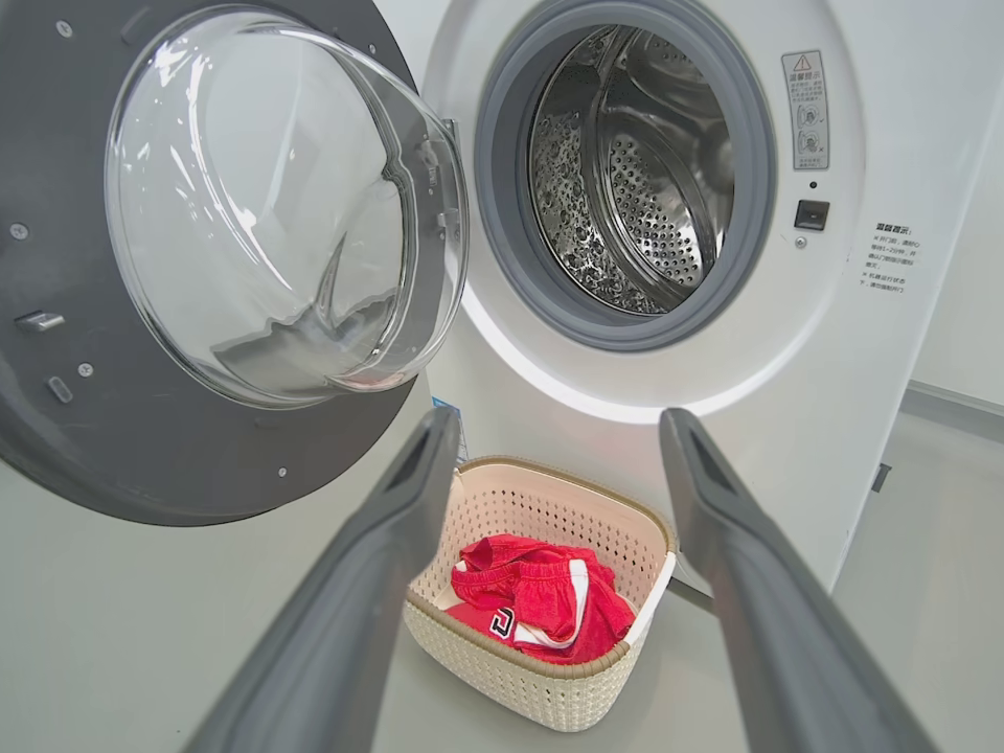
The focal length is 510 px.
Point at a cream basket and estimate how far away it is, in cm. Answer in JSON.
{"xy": [518, 498], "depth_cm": 61.5}
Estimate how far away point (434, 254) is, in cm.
43.1
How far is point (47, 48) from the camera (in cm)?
21.6
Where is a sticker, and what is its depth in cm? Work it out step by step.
Pixel: (805, 80)
Edges: (801, 52), (814, 170)
Apparent span = sqrt((814 - 801)^2 + (170 - 52)^2) = 119 px
True span ≈ 7.6 cm
Depth = focal length * true span / apparent span = 510 * 7.6 / 119 = 32.6 cm
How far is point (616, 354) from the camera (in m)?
0.52
